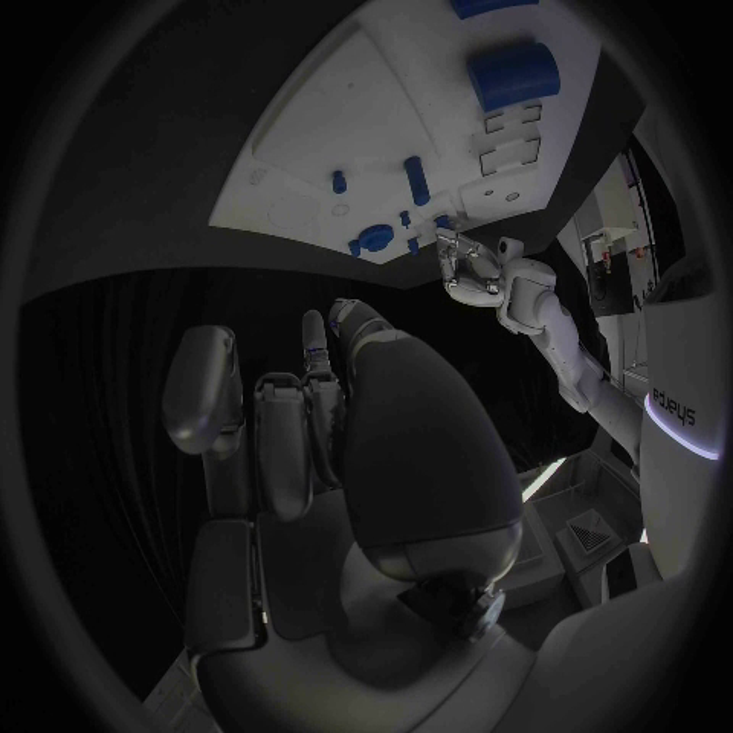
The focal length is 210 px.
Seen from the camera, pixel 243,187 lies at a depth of 15.2 centimetres.
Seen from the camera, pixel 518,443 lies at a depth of 94.4 centimetres.
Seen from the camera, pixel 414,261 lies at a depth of 53.6 centimetres.
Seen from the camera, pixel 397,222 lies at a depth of 29.7 centimetres.
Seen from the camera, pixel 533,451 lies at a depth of 93.8 centimetres.
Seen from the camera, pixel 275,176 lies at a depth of 15.5 centimetres.
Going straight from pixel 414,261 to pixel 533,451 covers 117.3 centimetres.
